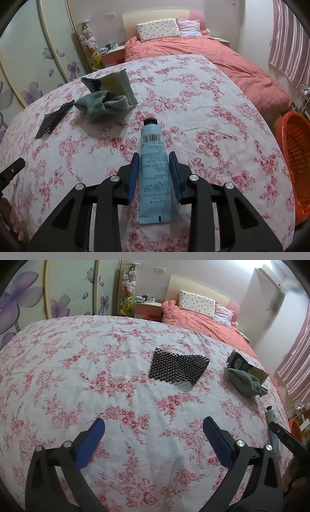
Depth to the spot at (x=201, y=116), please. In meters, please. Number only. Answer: 0.165
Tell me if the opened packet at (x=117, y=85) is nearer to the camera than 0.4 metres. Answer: Yes
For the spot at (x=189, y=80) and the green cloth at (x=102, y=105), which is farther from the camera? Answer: spot at (x=189, y=80)
